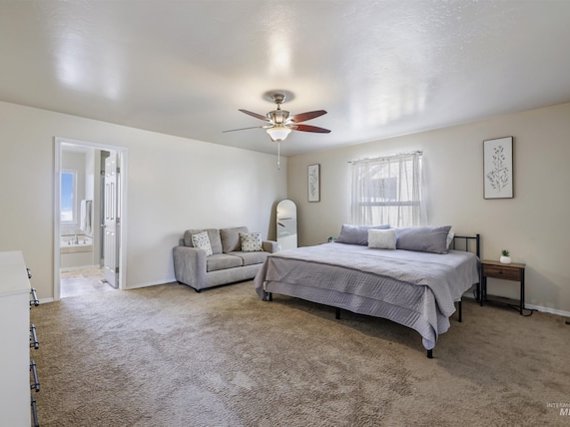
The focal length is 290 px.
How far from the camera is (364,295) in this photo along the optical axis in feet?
9.60

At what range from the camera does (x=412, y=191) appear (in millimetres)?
4743

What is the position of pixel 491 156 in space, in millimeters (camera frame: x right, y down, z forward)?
(2750, -767, 4004)

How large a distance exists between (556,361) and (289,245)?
4421mm

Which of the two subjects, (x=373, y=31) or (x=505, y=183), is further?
(x=505, y=183)

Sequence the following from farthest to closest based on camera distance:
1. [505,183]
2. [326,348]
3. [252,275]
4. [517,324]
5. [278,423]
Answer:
[252,275]
[505,183]
[517,324]
[326,348]
[278,423]

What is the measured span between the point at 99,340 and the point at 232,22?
115 inches

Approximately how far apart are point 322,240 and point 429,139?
2.71m

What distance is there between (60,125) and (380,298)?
4.42m

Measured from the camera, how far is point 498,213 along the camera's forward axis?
13.1 ft

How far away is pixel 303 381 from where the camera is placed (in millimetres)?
2100

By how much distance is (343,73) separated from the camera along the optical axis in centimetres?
267

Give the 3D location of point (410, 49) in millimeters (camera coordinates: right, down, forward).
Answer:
(967, -1268, 2296)

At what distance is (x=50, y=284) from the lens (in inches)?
145

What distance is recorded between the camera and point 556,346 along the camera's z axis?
8.89 feet

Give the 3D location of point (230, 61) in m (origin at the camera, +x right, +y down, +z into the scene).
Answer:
(-0.46, -1.27, 2.43)

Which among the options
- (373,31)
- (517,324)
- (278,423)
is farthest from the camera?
(517,324)

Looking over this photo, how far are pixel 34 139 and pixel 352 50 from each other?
3.87 metres

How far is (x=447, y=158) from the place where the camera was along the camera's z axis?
4416 mm

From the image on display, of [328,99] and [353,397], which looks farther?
[328,99]

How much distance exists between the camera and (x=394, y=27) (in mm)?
2022

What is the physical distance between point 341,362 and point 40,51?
3.44 metres

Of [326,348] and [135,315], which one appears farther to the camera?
[135,315]
